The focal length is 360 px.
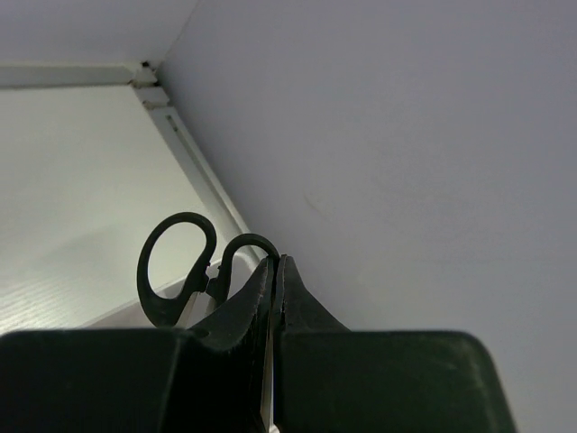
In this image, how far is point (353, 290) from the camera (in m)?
0.398

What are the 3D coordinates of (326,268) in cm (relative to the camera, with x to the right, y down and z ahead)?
(4.2, 5.6, 40.8)

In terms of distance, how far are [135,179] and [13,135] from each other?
9.9 centimetres

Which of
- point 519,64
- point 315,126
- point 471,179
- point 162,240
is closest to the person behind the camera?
point 519,64

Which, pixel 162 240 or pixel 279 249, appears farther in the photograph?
pixel 279 249

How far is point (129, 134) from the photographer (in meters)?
0.361

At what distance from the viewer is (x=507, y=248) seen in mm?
296

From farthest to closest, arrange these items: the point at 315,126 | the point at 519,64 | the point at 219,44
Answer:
the point at 219,44, the point at 315,126, the point at 519,64

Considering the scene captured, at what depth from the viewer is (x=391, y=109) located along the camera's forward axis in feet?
1.016

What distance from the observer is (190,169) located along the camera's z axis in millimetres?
413

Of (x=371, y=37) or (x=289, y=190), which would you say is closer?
(x=371, y=37)

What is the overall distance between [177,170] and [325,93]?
0.174 meters

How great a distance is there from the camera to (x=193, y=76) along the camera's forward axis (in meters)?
0.423

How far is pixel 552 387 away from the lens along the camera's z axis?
314 mm

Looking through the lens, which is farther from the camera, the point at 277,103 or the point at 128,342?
the point at 277,103

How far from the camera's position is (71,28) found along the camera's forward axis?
1.074ft

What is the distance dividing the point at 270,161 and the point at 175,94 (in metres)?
0.163

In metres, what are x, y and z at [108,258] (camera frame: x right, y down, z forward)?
(-0.151, 0.033, 0.294)

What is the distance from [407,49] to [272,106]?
146 mm

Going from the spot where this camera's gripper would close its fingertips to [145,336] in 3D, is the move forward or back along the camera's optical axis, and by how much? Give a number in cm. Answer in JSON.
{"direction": "back", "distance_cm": 11.5}

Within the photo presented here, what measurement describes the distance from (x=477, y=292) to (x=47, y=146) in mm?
400

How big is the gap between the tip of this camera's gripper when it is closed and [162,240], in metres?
0.217

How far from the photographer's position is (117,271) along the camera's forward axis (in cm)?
29.4

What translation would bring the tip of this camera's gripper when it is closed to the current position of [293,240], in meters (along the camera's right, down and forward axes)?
(0.009, 0.006, 0.272)

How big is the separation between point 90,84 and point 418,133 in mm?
329

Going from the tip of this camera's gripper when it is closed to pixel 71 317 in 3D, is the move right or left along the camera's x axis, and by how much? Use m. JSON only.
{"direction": "left", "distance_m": 0.155}

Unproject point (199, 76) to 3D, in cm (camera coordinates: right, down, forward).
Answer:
(-10.7, -16.9, 41.9)
